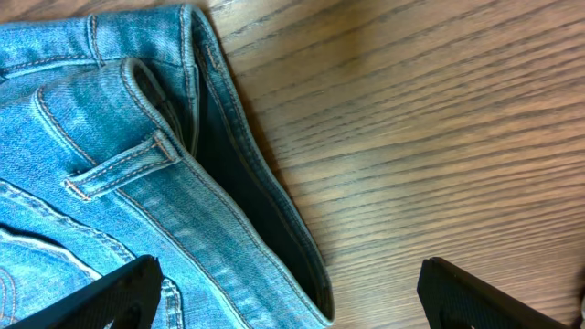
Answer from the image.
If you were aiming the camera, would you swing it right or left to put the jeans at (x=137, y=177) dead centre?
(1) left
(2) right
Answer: (1)
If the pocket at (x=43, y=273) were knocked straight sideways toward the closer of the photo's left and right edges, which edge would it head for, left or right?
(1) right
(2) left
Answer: (2)
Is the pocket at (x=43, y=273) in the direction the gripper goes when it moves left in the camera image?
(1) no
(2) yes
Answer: (2)
